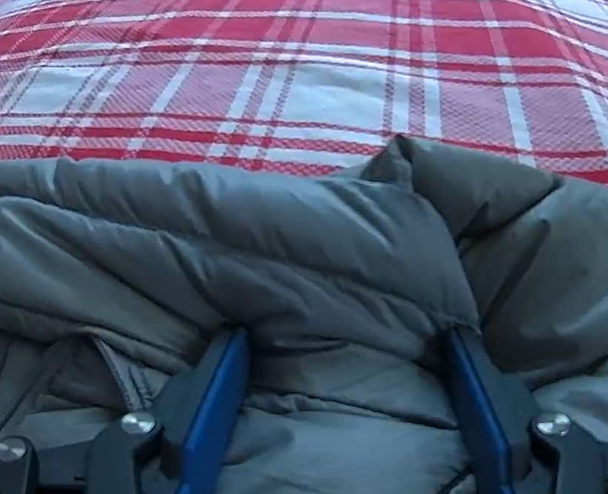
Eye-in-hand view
**Which lies at a shorter distance from the camera: pixel [485, 218] or pixel [225, 439]? Return JSON.**
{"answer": "pixel [225, 439]"}

**Which lies at the greater depth: pixel [376, 121] or pixel [433, 344]? Return JSON.**
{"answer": "pixel [376, 121]"}

**From the camera, how far is pixel [269, 137]? I need it in cm. Return JSON.**
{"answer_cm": 17.4}

**Work out how far pixel [462, 57] is from the camera's viewpoint. I need it in cm. Return JSON.**
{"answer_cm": 20.2}

**What's the depth of pixel [60, 17] in this frame? I need it in cm. Return JSON.**
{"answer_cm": 28.3}

